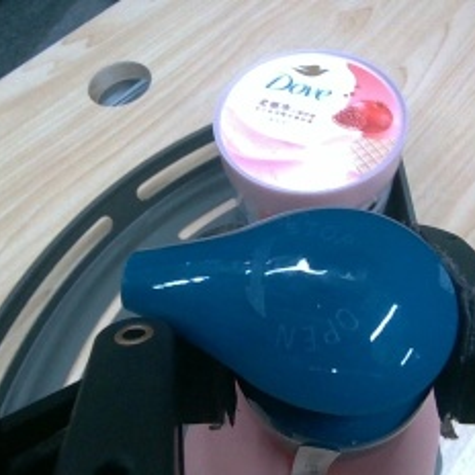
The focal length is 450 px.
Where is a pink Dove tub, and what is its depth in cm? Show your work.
Position in the image: (312, 123)
Edges: (218, 139), (403, 126)
Apparent size = sqrt((403 - 218)**2 + (139 - 126)**2) = 185 px
Real size ~ 9.0 cm
Distance from the camera = focal length * real size / apparent size = 450 * 9.0 / 185 = 21.9 cm
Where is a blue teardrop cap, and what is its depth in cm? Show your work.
Position in the image: (301, 308)
Edges: (239, 375), (367, 213)
Apparent size = sqrt((367 - 239)**2 + (375 - 213)**2) = 206 px
Real size ~ 3.7 cm
Distance from the camera = focal length * real size / apparent size = 450 * 3.7 / 206 = 8.1 cm
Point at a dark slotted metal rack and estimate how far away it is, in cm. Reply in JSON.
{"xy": [56, 277], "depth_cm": 25.5}
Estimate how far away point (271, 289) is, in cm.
7.5
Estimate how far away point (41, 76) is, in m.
0.357
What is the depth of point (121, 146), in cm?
31.5
